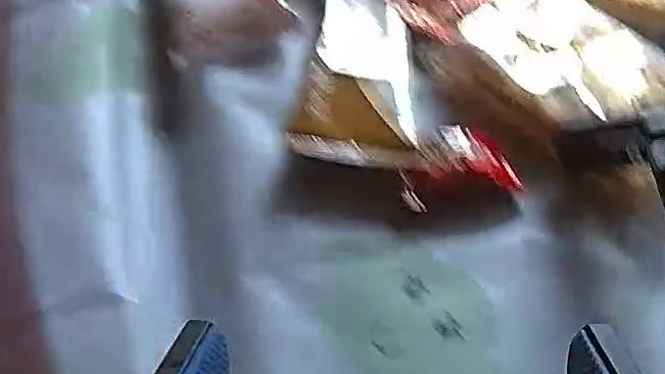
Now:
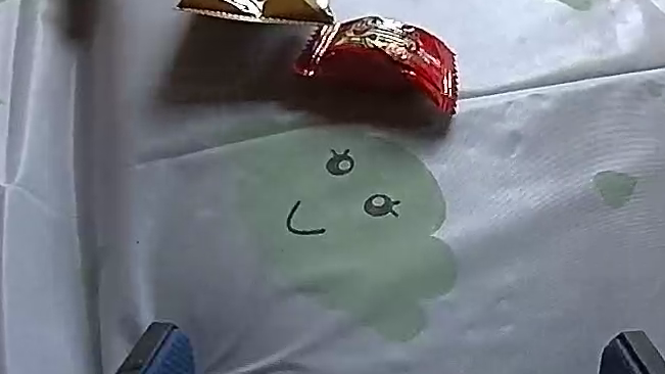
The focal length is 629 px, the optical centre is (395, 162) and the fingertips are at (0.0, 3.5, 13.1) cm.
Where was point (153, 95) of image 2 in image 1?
[255, 213]
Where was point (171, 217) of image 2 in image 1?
[277, 330]
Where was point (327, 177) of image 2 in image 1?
[404, 300]
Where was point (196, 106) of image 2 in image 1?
[294, 226]
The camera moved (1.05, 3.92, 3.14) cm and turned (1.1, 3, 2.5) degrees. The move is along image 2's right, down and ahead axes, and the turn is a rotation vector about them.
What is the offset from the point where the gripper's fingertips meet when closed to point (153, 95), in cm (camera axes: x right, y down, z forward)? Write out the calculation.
Same point in image 1: (255, 213)
Lens distortion: significant, but it mostly cancels in the depth
With the camera's turn undone = (255, 213) rotated by (-1.1, -3, -2.5) degrees = (222, 233)
Parallax in y = 233 − 95 = 138 px
Pixels from centre = 233 − 162 = 71 px
Depth = (focal length × move down − pixels from centre × move ahead) ÷ parallax = (629 × 3.92 − 71 × 3.14) ÷ 138 = (2465.68 − 222.94) ÷ 138 = 2242.74 ÷ 138 = 16.3 cm
Right of the camera ≈ -6.6 cm
Down from the camera ≈ -1.8 cm
Offset = (right, down, depth) − fingertips = (-6.6, -1.8, 16.3) − (0.0, 3.5, 13.1) = (-6.6, -5.3, 3.2) cm
Between the fingers? no
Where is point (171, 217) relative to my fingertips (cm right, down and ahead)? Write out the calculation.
Same point in image 1: (277, 330)
Lens distortion: small
With the camera's turn undone = (277, 330) rotated by (-1.1, -3, -2.5) degrees = (250, 351)
Parallax in y = 351 − 217 = 134 px
Pixels from centre = 351 − 162 = 189 px
Depth = (focal length × move down − pixels from centre × move ahead) ÷ parallax = (629 × 3.92 − 189 × 3.14) ÷ 134 = (2465.68 − 593.46) ÷ 134 = 1872.22 ÷ 134 = 14.0 cm
Right of the camera ≈ -5.2 cm
Down from the camera ≈ 1.3 cm
Offset = (right, down, depth) − fingertips = (-5.2, 1.3, 14.0) − (0.0, 3.5, 13.1) = (-5.2, -2.2, 0.9) cm
Between the fingers? no
